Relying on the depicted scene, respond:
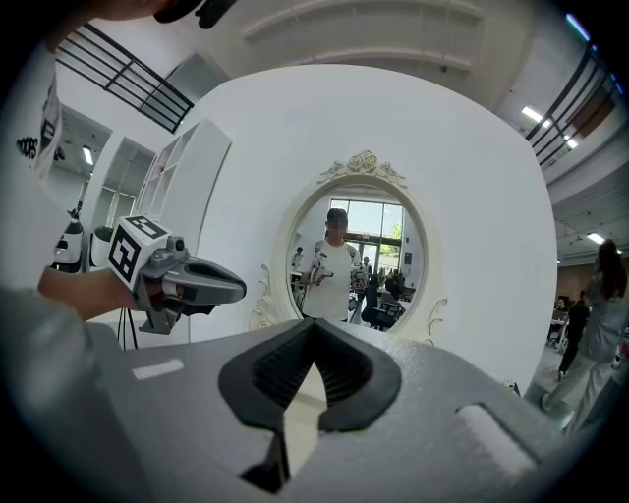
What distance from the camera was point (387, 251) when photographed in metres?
0.431

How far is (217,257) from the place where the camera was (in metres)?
0.620

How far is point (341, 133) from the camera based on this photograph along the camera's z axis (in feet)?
1.576

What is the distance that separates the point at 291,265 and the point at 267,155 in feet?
1.675

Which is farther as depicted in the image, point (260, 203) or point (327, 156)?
point (260, 203)

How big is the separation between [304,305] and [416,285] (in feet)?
1.186

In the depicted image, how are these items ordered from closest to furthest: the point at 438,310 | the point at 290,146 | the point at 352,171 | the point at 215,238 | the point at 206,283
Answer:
the point at 206,283, the point at 438,310, the point at 352,171, the point at 290,146, the point at 215,238

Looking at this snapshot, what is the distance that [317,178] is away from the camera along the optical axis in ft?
1.579

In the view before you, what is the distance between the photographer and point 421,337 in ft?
1.099

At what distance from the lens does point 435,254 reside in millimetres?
352

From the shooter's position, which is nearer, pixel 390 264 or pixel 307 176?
pixel 390 264

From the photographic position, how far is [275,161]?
57.0 cm

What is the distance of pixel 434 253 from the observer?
1.158ft

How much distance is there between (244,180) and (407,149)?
0.688 m

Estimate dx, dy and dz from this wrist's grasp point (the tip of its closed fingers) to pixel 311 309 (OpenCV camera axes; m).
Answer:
(-0.007, 0.149, 0.370)

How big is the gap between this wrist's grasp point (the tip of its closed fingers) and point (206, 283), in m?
0.134

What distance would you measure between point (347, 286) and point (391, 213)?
0.893ft

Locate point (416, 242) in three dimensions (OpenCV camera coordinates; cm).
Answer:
(30.8, -2.3, 40.2)

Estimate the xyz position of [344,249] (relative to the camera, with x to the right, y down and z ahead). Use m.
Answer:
(0.094, -0.002, 0.472)

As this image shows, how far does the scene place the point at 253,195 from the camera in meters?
0.588

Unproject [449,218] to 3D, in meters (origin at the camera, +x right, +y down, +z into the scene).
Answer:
(0.401, -0.093, 0.350)

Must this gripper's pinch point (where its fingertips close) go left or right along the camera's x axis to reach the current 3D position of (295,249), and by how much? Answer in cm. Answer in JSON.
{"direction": "left", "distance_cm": 6.3}

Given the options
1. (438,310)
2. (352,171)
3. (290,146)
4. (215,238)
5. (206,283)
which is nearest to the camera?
(206,283)

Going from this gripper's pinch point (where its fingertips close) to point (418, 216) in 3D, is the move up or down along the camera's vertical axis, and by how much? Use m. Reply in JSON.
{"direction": "up", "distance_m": 0.151}

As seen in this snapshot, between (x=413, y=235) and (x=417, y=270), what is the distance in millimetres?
108

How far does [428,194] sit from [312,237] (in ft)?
1.309
